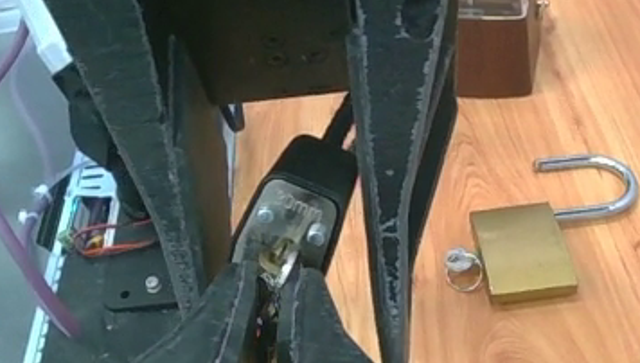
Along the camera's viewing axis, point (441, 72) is 0.161 m out.
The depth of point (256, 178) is 0.561 m.
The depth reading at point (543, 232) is 0.472 m.
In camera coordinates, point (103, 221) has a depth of 0.549 m.
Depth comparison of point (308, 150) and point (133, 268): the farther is point (133, 268).
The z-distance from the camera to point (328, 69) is 0.195 m.
